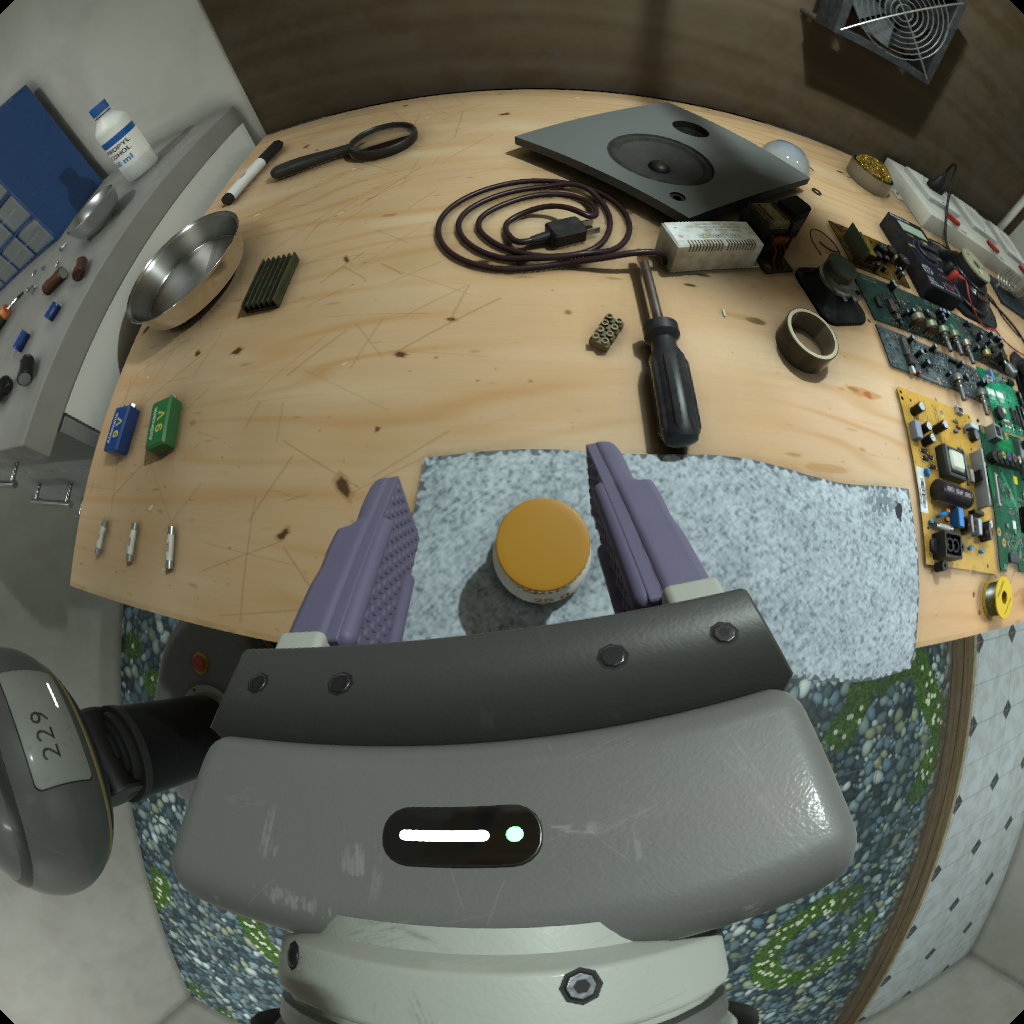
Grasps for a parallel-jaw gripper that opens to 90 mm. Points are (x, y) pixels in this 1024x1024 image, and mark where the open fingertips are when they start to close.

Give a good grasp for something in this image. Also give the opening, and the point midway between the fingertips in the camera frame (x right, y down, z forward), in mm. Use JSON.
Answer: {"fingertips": [[237, 299], [311, 268]], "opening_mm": 80, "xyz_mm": [-215, -205, 308]}

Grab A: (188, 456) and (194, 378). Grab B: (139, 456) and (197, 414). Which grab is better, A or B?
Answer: B

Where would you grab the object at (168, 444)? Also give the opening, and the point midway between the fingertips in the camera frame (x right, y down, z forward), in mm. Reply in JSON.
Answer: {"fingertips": [[162, 466], [174, 389]], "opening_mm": 74, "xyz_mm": [-291, -73, 279]}

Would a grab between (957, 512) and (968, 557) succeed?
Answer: No

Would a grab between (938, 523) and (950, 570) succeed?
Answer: Yes

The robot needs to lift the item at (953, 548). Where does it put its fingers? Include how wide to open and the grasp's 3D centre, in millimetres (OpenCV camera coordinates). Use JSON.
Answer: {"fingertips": [[938, 518], [948, 582]], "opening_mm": 51, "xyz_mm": [336, 30, 214]}

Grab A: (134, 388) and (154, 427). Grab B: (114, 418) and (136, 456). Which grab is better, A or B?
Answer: B

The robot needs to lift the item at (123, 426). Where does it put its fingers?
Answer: [[118, 471], [136, 394]]

